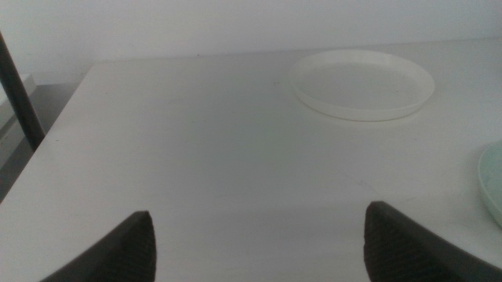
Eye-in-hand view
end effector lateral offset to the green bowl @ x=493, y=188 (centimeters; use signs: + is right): 22.0
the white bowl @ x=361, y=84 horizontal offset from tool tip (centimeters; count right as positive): 15.5
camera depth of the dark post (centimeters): 38.7
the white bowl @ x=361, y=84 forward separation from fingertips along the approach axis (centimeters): 40.6
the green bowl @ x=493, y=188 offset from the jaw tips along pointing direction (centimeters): 19.0
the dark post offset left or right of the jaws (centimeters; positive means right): -25.4
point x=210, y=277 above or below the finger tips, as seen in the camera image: below
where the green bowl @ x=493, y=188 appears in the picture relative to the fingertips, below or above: above
